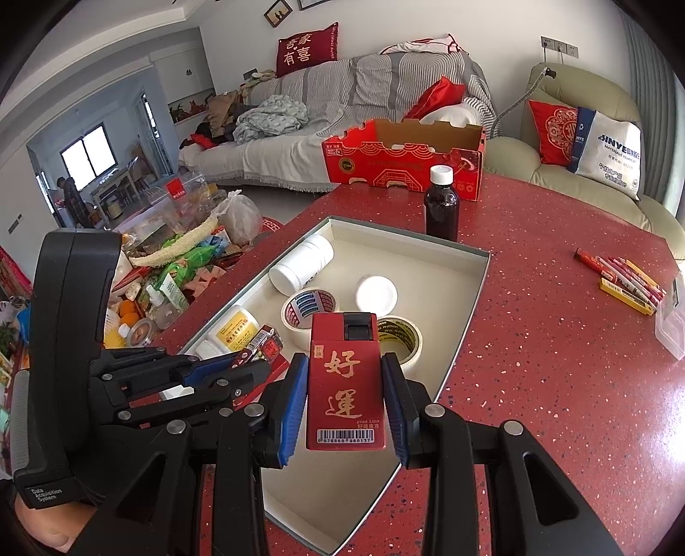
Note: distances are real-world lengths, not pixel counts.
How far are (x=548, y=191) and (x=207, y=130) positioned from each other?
8.766 ft

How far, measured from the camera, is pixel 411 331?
0.193 m

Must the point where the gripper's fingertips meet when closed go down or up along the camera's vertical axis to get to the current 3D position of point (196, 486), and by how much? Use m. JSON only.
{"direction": "down", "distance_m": 0.019}

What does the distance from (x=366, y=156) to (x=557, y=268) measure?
1.157 feet

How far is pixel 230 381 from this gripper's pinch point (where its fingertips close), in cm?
6.9

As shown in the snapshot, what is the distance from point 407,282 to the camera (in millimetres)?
272

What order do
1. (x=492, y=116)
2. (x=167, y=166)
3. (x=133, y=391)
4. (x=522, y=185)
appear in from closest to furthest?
(x=133, y=391) → (x=522, y=185) → (x=492, y=116) → (x=167, y=166)

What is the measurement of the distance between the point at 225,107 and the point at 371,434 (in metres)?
2.744

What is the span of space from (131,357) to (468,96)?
1.683 meters

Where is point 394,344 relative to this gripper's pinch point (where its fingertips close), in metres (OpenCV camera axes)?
(0.040, 0.007, 0.090)

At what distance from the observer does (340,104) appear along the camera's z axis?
58.18 inches

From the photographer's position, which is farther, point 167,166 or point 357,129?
point 167,166

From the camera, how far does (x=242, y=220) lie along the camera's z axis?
0.702 m

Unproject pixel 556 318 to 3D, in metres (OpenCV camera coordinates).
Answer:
(0.216, 0.027, 0.206)

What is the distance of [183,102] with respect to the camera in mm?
2861

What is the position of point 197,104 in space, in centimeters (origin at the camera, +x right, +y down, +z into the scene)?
(-247.0, -316.4, 305.8)

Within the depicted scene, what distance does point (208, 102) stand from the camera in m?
1.867

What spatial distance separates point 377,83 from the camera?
4.222 feet

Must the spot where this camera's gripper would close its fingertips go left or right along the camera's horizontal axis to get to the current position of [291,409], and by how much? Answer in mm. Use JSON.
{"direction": "left", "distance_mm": 19}

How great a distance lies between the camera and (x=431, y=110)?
89.6 centimetres

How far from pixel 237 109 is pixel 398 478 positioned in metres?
2.732

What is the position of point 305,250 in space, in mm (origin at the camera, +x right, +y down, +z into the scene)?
(-43, -45, 278)

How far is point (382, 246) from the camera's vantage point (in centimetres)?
31.0

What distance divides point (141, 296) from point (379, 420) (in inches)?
30.02

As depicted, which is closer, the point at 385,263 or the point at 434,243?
the point at 434,243

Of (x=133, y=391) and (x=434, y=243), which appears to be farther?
(x=434, y=243)

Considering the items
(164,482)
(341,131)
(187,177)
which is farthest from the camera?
(341,131)
